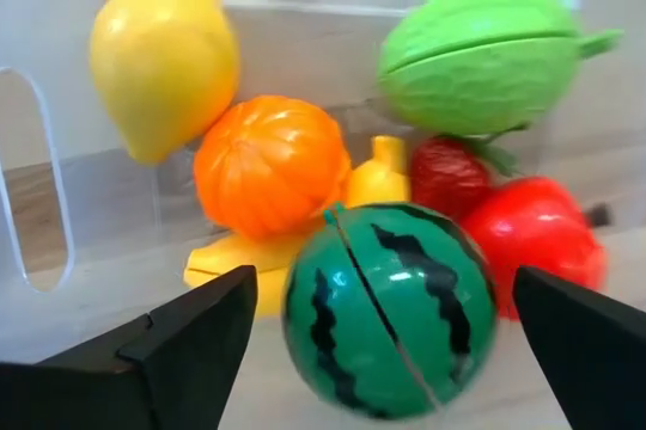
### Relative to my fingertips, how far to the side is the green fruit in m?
right by 0.026 m

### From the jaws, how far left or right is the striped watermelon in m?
left by 0.004 m

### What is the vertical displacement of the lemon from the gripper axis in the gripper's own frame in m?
up by 0.059 m

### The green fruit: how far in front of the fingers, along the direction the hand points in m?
0.026 m

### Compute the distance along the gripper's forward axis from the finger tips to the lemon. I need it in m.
0.026 m

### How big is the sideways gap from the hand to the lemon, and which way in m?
left by 0.068 m

